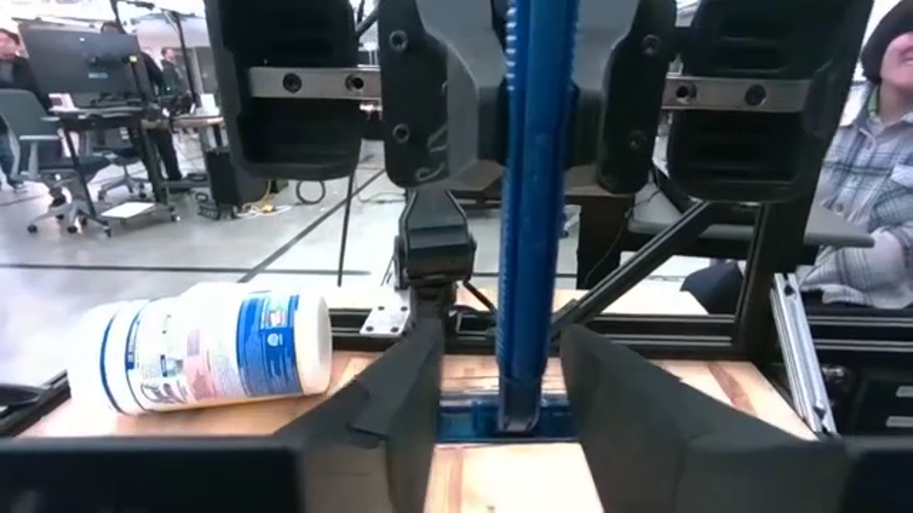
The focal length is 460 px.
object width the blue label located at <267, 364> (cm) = 5.0
